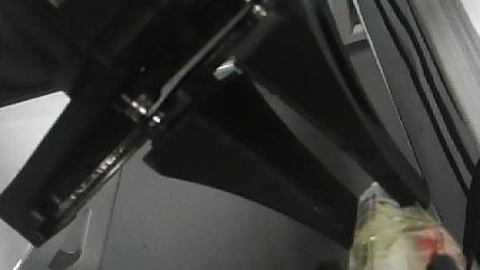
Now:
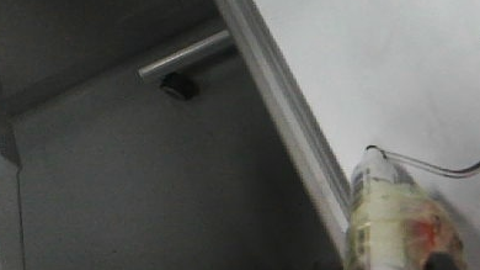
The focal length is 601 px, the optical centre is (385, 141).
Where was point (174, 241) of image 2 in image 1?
[207, 244]
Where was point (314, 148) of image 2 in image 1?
out of view
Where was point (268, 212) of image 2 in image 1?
[306, 232]
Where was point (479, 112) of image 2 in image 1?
out of view
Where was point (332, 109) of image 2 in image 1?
out of view
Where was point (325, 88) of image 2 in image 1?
out of view
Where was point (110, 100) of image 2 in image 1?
hidden
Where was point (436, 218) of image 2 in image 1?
moved
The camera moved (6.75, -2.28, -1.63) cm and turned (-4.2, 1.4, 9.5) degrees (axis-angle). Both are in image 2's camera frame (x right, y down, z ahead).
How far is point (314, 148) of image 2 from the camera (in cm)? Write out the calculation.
Same point in image 1: out of view, so can't triangulate
Depth by eye ≈ 23.1 cm
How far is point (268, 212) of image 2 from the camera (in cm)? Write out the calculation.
Same point in image 1: (306, 232)
Lens distortion: small
Corrected for the turn = (306, 232) rotated by (4.2, -1.4, -9.5) degrees = (304, 201)
Parallax in x = 304 − 268 = 36 px
Pixels from centre = 304 − 385 = -81 px
Depth = (focal length × move right − pixels from centre × move ahead) / parallax = (601 × 6.75 − (-81) × (-1.63)) / 36 = (4056.75 − 132.03) / 36 = 3924.72 / 36 = 109.0 cm
